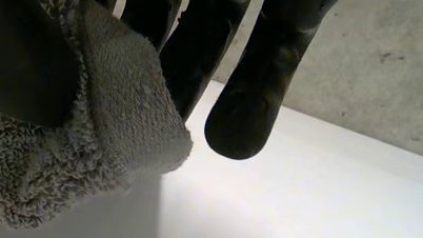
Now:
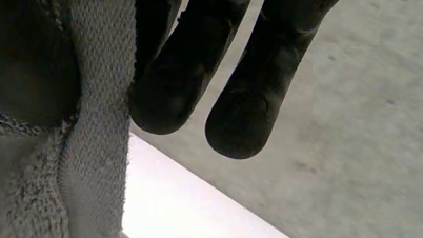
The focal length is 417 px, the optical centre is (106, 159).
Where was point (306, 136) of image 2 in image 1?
[386, 19]
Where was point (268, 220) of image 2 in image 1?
[355, 128]
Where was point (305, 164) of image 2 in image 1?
[390, 53]
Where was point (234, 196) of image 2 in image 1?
[308, 110]
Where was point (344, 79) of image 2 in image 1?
out of view
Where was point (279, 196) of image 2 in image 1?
[363, 98]
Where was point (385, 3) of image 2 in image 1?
out of view
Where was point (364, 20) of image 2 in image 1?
out of view
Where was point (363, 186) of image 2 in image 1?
out of view
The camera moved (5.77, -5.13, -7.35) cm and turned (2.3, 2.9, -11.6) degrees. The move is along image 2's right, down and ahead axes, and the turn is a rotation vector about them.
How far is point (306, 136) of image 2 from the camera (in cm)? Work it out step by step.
In image 1: (386, 19)
Lens distortion: small
With the camera's turn undone = (386, 19) rotated by (-2.3, -2.9, 11.6) degrees = (374, 96)
Parallax in x = 374 - 306 = 68 px
Pixels from centre = 374 - 106 = 268 px
Depth = (focal length * move right - pixels from centre * move ahead) / parallax = (417 * 5.77 - 268 * (-7.35)) / 68 = (2406.09 - (-1969.8)) / 68 = 4375.89 / 68 = 64.4 cm
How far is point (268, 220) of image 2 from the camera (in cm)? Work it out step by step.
In image 1: (355, 128)
Lens distortion: small
With the camera's turn undone = (355, 128) rotated by (-2.3, -2.9, 11.6) degrees = (327, 192)
Parallax in x = 327 - 268 = 59 px
Pixels from centre = 327 - 106 = 221 px
Depth = (focal length * move right - pixels from centre * move ahead) / parallax = (417 * 5.77 - 221 * (-7.35)) / 59 = (2406.09 - (-1624.35)) / 59 = 4030.44 / 59 = 68.3 cm
